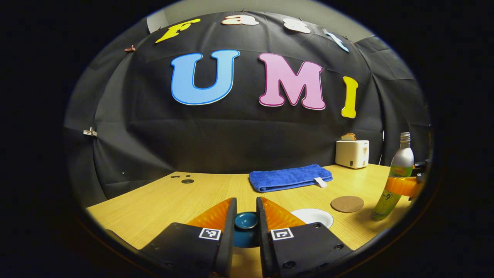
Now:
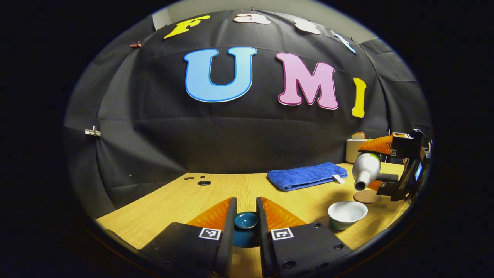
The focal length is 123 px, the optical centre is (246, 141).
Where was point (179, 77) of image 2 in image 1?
[166, 81]
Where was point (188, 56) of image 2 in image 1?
[175, 61]
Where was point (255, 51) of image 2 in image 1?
[238, 53]
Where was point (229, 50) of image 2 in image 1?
[212, 53]
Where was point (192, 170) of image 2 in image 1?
[179, 169]
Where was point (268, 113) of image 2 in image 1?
[249, 114]
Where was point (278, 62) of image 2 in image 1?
[260, 63]
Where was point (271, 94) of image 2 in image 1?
[253, 95]
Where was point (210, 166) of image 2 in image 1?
[197, 166]
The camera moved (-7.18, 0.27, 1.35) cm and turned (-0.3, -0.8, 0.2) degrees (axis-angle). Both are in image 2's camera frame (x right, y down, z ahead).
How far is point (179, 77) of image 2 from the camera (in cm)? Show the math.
Match in image 1: (166, 81)
Lens distortion: too large to triangulate
Depth by eye ≈ 41.1 cm
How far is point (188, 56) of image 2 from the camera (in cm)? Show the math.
Match in image 1: (175, 61)
Lens distortion: too large to triangulate
Depth by eye ≈ 39.0 cm
